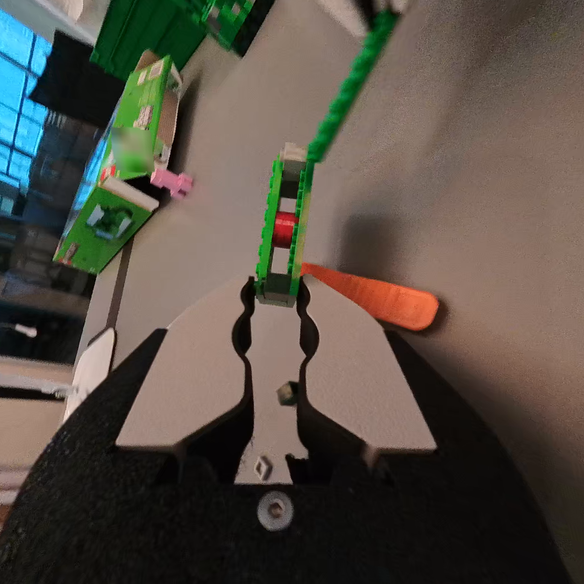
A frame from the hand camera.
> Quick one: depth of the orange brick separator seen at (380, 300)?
About 13 cm from the camera.
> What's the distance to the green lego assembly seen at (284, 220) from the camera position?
That's 13 cm.
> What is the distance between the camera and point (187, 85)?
50 cm or so.
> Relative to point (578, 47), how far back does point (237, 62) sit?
Roughly 24 cm farther from the camera.
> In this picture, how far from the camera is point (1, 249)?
Maybe 332 cm.
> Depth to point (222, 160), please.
Somewhere near 30 cm.
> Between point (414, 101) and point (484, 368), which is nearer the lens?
Point (484, 368) sits closer.
